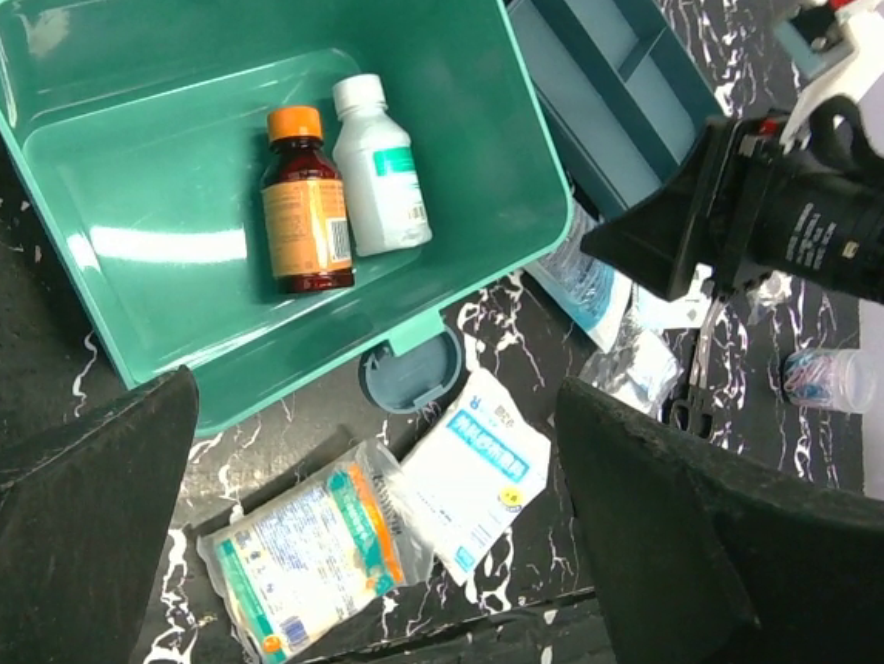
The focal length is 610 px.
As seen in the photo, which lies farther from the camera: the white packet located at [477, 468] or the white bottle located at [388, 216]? That's the white packet.
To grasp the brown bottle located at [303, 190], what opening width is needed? roughly 4.1 cm
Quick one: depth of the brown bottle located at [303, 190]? About 31.2 cm from the camera.
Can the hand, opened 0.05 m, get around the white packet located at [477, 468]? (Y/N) N
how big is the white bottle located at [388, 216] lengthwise 9.9 cm, roughly.
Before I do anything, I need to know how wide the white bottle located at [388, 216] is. 4.1 cm, roughly.
